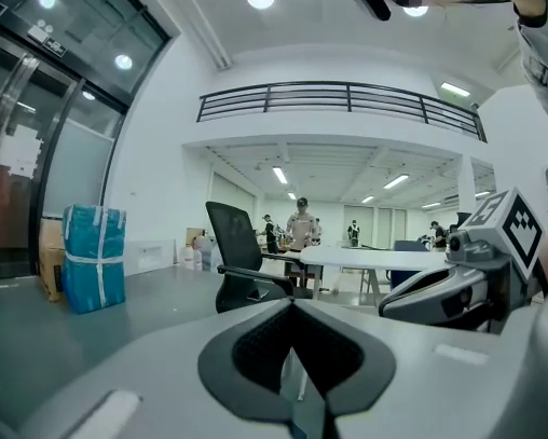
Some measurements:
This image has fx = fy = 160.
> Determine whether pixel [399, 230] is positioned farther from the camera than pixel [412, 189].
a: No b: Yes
b: Yes
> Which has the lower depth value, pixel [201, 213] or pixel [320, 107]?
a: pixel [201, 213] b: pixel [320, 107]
b: pixel [320, 107]
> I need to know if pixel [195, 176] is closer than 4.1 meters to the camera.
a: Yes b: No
a: Yes
